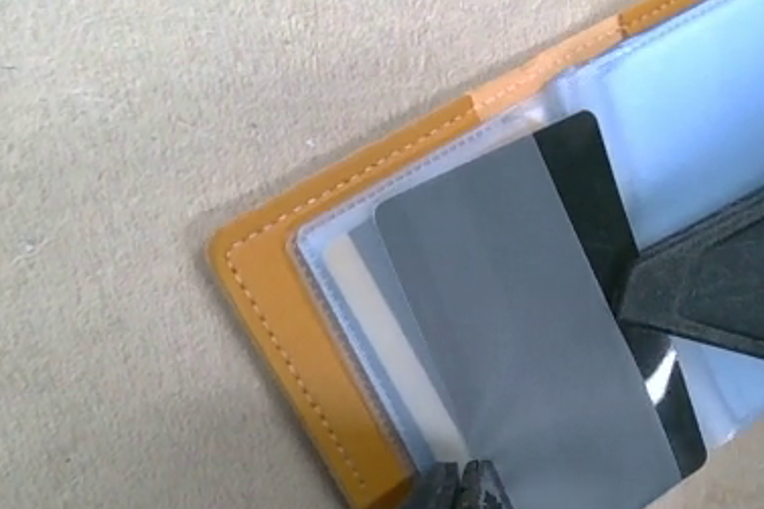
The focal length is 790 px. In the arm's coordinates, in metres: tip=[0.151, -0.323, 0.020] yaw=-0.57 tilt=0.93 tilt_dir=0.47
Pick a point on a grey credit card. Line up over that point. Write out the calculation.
Grey credit card: at (513, 341)
Going straight down, the gripper lands at: (431, 470)
Offset right in the picture ≈ 0.013 m
Offset up in the picture ≈ 0.025 m
Picture right, in the arm's axes = (cos(yaw), sin(yaw)) = (cos(-0.57), sin(-0.57)) = (0.842, -0.540)
Picture up, in the arm's axes = (-sin(yaw), cos(yaw)) = (0.540, 0.842)
Move = offset right × picture right + offset up × picture up = 0.013 × (0.842, -0.540) + 0.025 × (0.540, 0.842) = (0.024, 0.014) m
New position = tip + move = (0.151, -0.323) + (0.024, 0.014) = (0.175, -0.309) m
Length of the move = √(0.024² + 0.014²) = 0.028 m
Lined up before moving (within 0.02 m)? 0.028 ≥ 0.02, so no
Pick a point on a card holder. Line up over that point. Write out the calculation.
Card holder: at (278, 311)
Going straight down, the gripper lands at: (431, 470)
Offset right in the picture ≈ -0.032 m
Offset up in the picture ≈ 0.032 m
Picture right, in the arm's axes = (cos(yaw), sin(yaw)) = (cos(-0.57), sin(-0.57)) = (0.842, -0.540)
Picture up, in the arm's axes = (-sin(yaw), cos(yaw)) = (0.540, 0.842)
Move = offset right × picture right + offset up × picture up = -0.032 × (0.842, -0.540) + 0.032 × (0.540, 0.842) = (-0.010, 0.044) m
New position = tip + move = (0.151, -0.323) + (-0.010, 0.044) = (0.141, -0.279) m
Length of the move = √((-0.010)² + 0.044²) = 0.045 m
Lined up before moving (within 0.02 m)? 0.045 ≥ 0.02, so no
